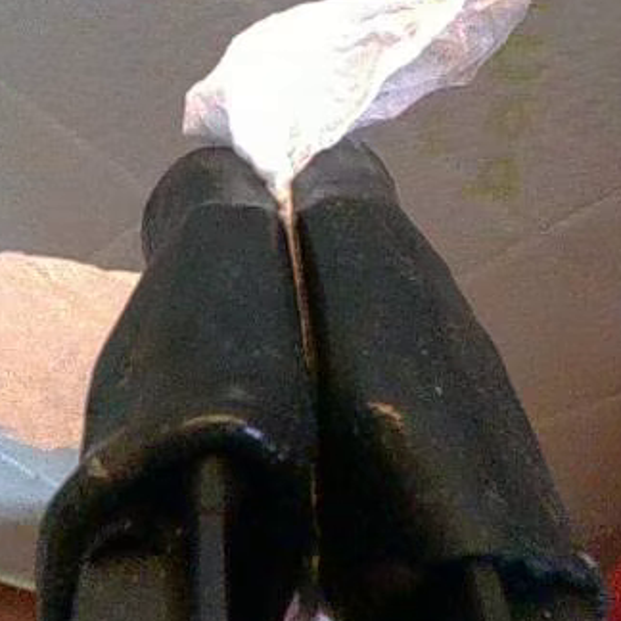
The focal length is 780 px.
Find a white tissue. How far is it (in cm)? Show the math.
Position in the image: (336, 66)
Edges: (323, 1), (396, 116)
Size in the image = √((396 − 323)² + (116 − 1)²) = 136 px
Real size ≈ 1.7 cm
Distance = focal length × real size ÷ size in the image = 780 × 1.7 ÷ 136 = 9.8 cm
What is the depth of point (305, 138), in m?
0.09
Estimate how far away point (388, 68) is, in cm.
9.3
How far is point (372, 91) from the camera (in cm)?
9.2
